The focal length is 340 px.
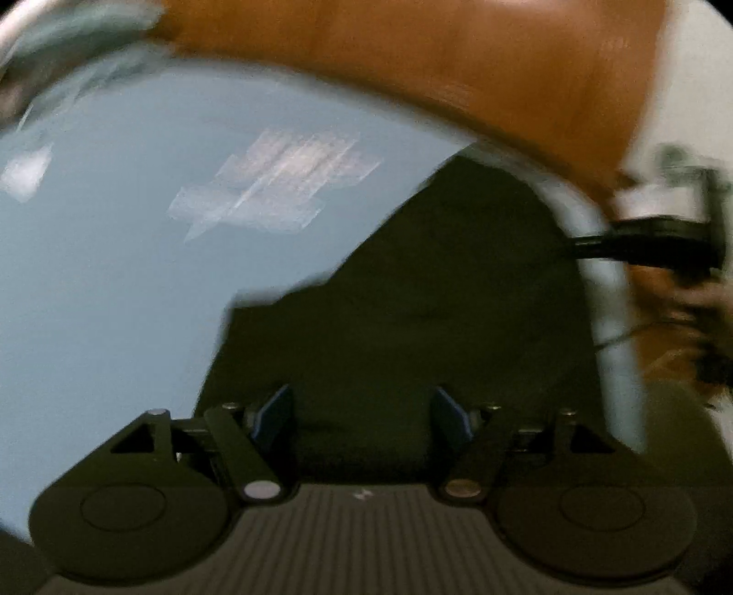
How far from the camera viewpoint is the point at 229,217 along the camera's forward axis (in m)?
0.274

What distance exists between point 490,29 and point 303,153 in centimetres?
43.0

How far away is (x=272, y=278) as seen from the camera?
238 mm

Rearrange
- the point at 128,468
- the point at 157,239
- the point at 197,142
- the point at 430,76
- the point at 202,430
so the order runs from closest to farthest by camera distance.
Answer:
the point at 128,468 → the point at 202,430 → the point at 157,239 → the point at 197,142 → the point at 430,76

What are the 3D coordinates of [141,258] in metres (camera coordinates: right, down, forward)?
(-0.169, -0.038, 0.218)

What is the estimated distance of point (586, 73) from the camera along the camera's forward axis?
15.58 inches

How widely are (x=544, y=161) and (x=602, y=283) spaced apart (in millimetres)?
288

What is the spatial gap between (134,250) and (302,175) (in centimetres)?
19.8

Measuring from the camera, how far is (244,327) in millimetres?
184

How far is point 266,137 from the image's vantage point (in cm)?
39.4

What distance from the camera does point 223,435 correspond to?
3.21 inches

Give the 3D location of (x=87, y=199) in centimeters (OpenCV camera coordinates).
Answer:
(-27.4, -10.9, 24.3)

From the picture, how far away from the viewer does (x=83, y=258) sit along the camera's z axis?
0.201 m

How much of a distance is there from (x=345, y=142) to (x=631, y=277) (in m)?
0.490

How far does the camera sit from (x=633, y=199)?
19.68 inches

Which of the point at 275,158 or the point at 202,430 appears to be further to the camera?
the point at 275,158

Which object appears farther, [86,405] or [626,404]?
[626,404]

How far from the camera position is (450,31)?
0.447m

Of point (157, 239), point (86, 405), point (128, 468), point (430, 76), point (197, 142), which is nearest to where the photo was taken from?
point (128, 468)

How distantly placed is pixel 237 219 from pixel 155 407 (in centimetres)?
17.7

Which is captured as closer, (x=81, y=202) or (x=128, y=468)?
(x=128, y=468)

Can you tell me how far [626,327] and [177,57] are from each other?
1102mm

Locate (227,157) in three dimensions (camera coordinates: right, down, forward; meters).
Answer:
(-0.156, -0.174, 0.342)
